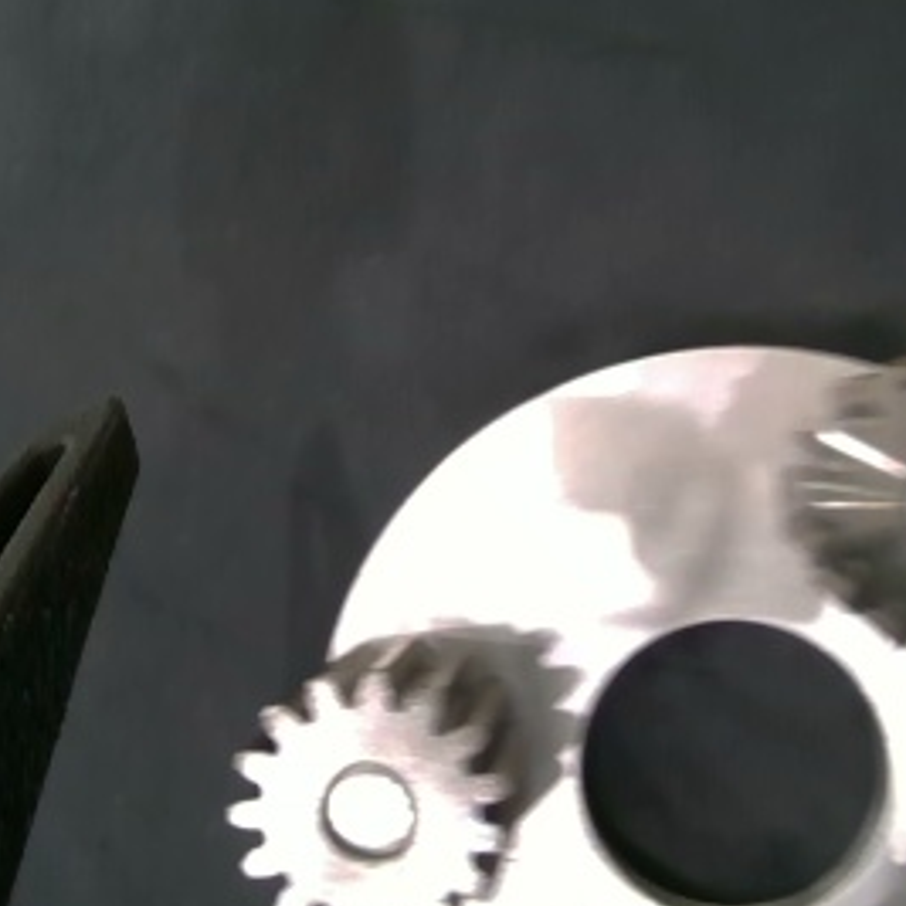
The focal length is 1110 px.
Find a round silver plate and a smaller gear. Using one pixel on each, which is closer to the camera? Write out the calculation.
Round silver plate: pixel (592, 534), depth ≈ 18.2 cm
Smaller gear: pixel (381, 782), depth ≈ 16.2 cm
Compare the depths: 16.2 < 18.2
Answer: smaller gear
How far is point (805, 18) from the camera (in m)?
0.18
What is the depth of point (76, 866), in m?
0.20
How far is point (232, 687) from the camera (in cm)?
19.8
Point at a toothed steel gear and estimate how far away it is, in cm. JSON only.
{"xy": [887, 483], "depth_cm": 17.2}
